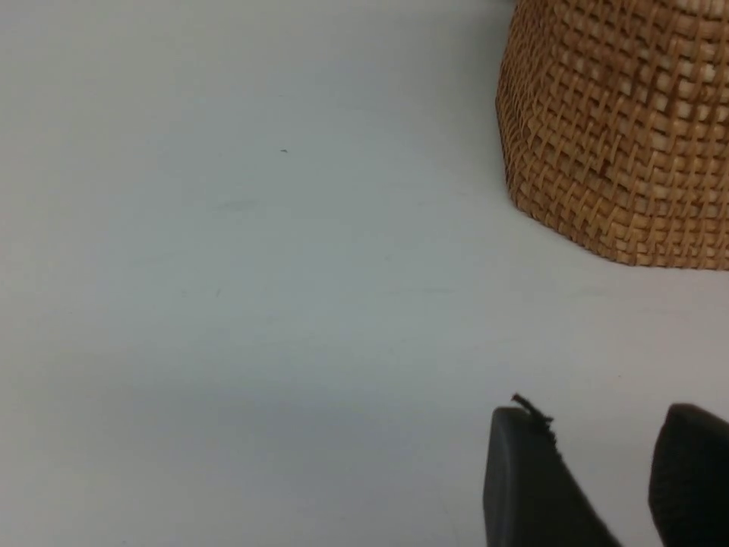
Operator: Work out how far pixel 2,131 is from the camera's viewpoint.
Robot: The depth is 0.362 meters.
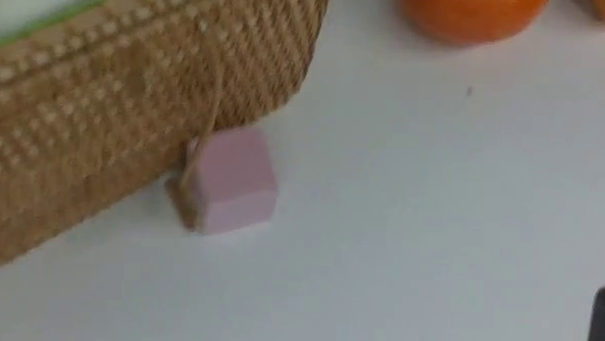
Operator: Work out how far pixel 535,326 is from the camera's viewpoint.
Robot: The depth is 0.447 meters.
